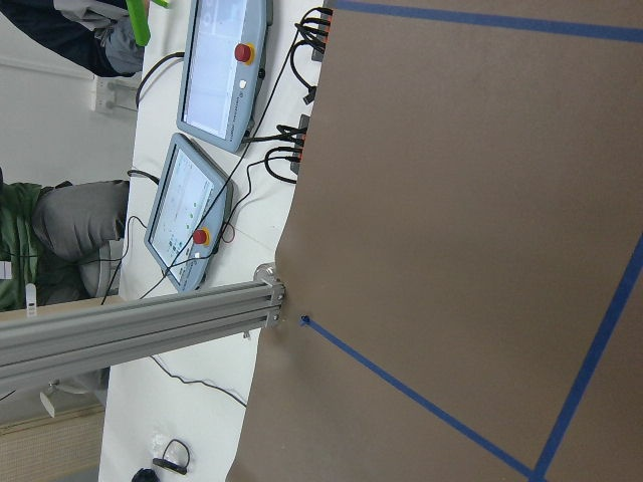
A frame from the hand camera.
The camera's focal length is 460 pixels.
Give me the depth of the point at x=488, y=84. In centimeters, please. The point at x=488, y=84 sits about 45.0 cm away.
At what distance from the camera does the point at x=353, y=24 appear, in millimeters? It's about 554 mm away.
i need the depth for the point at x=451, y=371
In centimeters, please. It's about 49.6 cm away.
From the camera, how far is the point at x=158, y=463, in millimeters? Close to 1103 mm.
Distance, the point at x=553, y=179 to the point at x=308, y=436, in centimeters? About 46.6 cm, straight-line.
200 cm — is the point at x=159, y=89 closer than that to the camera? Yes.
